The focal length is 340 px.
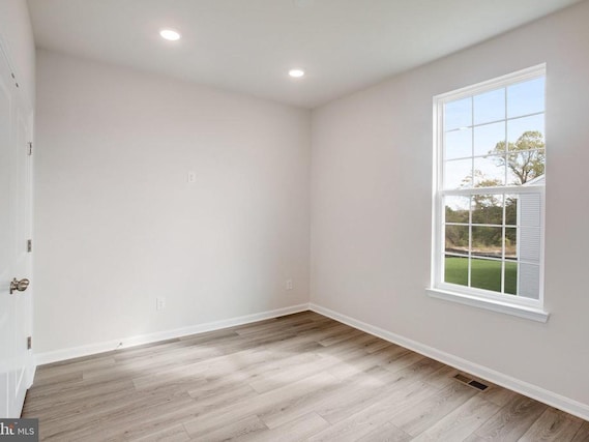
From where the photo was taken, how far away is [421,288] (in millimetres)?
3149

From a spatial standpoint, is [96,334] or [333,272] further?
[333,272]

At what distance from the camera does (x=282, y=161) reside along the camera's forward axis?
167 inches

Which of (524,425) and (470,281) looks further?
(470,281)

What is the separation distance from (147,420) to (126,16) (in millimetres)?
2722

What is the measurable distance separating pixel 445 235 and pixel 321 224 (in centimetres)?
167

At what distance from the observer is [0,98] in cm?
149

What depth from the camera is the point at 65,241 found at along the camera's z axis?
297 cm

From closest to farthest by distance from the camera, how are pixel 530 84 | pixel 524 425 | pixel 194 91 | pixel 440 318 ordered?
1. pixel 524 425
2. pixel 530 84
3. pixel 440 318
4. pixel 194 91

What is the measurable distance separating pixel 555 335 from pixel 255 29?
306 centimetres

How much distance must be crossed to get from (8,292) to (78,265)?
147cm

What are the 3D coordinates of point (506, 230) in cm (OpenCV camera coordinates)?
(166, 7, 262)

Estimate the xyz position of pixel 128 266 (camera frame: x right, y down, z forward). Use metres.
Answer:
(-1.59, 0.44, 3.26)

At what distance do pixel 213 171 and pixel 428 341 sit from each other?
2762 mm

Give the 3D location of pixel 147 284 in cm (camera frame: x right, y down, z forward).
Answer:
(-146, 63, 336)

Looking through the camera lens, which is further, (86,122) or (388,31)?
(86,122)

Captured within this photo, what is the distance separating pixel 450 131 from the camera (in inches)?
119

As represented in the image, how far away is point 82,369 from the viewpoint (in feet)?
9.19

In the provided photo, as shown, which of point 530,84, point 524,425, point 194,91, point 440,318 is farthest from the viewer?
point 194,91

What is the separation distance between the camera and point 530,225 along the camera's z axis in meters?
2.48

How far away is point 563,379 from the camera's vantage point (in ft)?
7.37

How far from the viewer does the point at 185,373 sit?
2.75 metres

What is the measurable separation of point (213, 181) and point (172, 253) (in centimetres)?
88
